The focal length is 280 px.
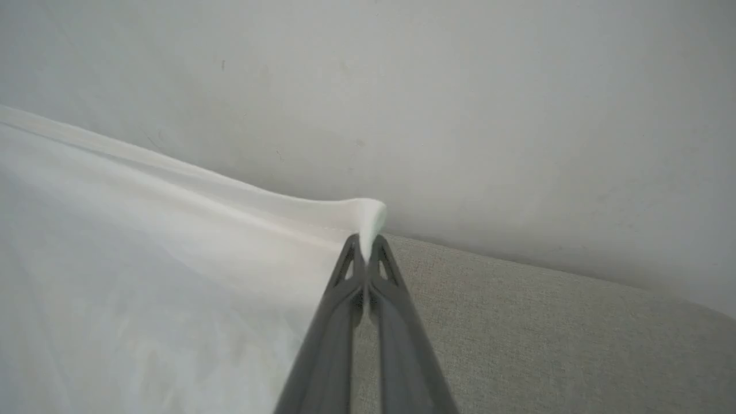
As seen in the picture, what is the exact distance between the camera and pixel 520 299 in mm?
225

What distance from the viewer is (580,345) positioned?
19.4 centimetres

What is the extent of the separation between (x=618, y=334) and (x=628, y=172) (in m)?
0.157

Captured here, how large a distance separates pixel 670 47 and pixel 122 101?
64.8 cm

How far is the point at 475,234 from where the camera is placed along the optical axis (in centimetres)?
38.4

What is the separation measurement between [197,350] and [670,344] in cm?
35.7

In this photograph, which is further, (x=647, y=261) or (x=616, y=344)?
(x=647, y=261)

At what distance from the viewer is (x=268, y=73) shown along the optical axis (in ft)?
1.025

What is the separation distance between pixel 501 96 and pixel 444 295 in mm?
183

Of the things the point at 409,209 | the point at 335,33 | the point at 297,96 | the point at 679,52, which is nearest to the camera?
the point at 679,52

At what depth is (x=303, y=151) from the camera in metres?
0.378

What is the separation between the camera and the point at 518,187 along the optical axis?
1.018 ft

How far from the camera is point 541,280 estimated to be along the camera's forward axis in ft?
0.781

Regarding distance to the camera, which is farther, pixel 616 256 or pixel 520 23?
pixel 616 256

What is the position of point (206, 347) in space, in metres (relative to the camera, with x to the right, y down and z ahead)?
(-0.138, 0.101, 0.237)

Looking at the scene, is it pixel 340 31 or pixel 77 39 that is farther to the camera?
pixel 77 39

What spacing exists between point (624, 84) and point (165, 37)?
463 mm

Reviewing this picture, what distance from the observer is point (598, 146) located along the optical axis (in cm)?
25.2

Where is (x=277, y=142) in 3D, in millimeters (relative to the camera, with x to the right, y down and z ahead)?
(-123, -115, 382)

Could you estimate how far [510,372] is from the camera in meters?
0.189

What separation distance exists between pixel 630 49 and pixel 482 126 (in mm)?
117

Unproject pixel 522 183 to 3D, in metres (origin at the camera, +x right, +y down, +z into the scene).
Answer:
(0.166, -0.048, 0.306)

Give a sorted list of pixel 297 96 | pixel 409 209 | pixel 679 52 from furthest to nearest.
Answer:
pixel 409 209
pixel 297 96
pixel 679 52
